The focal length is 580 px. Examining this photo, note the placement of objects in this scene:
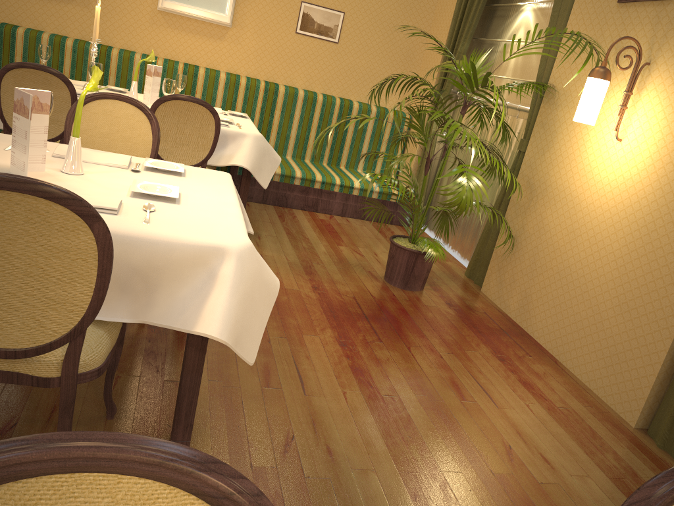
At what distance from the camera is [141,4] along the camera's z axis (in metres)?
5.26

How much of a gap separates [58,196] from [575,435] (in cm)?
238

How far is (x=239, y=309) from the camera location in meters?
1.68

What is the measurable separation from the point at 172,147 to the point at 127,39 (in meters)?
2.28

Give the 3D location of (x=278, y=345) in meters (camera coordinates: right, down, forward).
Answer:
(-0.28, 0.45, 2.82)

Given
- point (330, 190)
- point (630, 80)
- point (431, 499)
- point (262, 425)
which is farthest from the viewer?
point (330, 190)

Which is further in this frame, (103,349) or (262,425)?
(262,425)

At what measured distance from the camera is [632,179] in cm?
307

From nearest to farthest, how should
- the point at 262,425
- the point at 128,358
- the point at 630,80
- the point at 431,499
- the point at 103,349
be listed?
the point at 103,349
the point at 431,499
the point at 262,425
the point at 128,358
the point at 630,80

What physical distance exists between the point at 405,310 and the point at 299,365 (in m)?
1.13

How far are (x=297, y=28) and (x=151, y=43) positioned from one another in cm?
137

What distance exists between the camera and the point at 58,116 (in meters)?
3.48

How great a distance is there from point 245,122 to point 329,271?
4.55 ft

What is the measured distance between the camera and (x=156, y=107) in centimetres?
351

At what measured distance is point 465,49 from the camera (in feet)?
17.3

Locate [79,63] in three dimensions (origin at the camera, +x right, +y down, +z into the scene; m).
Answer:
(-2.26, -1.67, 5.14)

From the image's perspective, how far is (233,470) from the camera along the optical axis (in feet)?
1.89

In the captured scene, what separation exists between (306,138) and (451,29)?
1.69 m

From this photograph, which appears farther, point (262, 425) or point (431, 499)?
point (262, 425)

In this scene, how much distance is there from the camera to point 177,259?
169cm

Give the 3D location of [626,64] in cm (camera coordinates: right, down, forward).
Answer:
(160, -104, 322)

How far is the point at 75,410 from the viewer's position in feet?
6.67

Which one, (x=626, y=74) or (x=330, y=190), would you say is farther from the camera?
(x=330, y=190)
